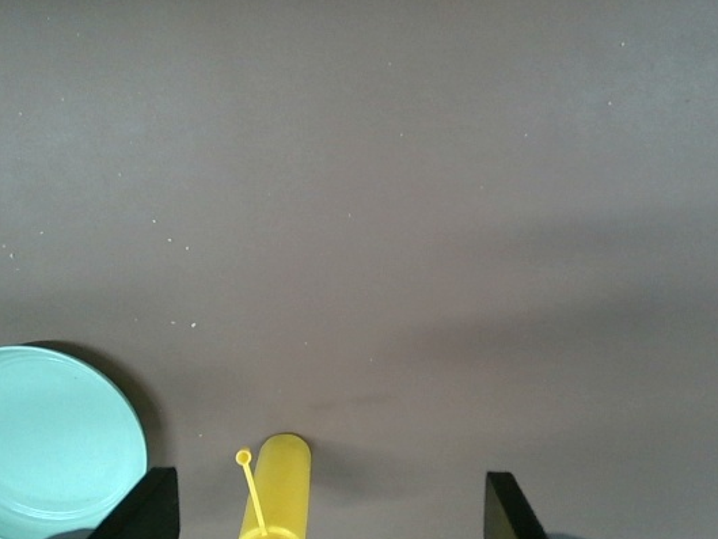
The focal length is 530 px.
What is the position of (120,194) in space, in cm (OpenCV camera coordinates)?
(-20.1, -6.2, 44.8)

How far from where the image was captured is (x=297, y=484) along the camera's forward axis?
41.7cm

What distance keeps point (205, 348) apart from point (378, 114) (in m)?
0.252

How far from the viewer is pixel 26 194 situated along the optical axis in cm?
44.8

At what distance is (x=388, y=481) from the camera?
1.616 feet

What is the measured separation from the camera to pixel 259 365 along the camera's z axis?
0.473 meters

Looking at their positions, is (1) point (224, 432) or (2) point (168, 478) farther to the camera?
(1) point (224, 432)

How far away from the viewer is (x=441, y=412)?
0.478 meters

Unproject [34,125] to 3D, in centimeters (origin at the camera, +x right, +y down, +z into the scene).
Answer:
(-26.6, -11.8, 43.8)

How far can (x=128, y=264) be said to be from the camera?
0.458m

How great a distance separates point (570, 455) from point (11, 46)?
597 millimetres

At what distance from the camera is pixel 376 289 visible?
459mm

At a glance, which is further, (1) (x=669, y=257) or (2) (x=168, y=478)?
(1) (x=669, y=257)

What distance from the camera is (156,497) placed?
134 mm

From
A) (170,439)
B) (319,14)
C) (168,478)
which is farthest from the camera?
(170,439)

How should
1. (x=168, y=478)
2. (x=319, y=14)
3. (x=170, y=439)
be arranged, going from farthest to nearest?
(x=170, y=439) > (x=319, y=14) > (x=168, y=478)

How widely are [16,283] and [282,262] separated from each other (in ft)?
0.769

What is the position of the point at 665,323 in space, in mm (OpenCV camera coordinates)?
(277, 49, 463)

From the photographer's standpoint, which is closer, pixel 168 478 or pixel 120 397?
pixel 168 478

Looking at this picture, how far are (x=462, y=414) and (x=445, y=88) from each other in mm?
286

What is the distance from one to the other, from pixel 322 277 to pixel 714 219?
34.4 centimetres

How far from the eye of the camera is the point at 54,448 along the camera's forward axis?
1.590 ft

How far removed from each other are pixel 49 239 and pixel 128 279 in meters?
0.073
